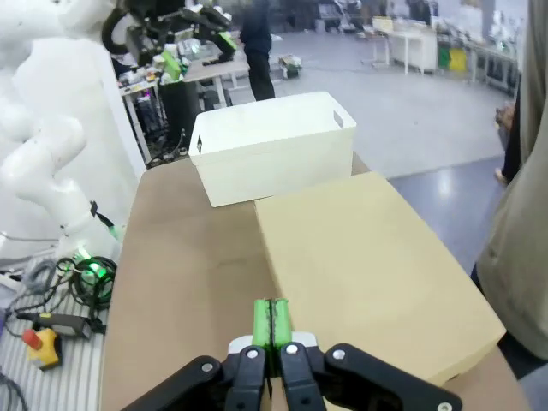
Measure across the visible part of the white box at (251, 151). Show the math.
Physical size: about 33.6 cm
Edges: (193, 163), (355, 130)
Size in the image = sqrt((355 - 193)^2 + (163 - 130)^2) = 165 px
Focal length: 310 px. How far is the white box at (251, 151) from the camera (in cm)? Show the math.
Depth = focal length * physical size / size in the image = 310 * 33.6 / 165 = 63.1 cm
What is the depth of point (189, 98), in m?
3.282
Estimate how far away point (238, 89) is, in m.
4.231
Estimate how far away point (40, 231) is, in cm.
156.1
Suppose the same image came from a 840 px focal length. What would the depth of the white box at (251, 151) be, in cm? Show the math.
Depth = focal length * physical size / size in the image = 840 * 33.6 / 165 = 171.1 cm
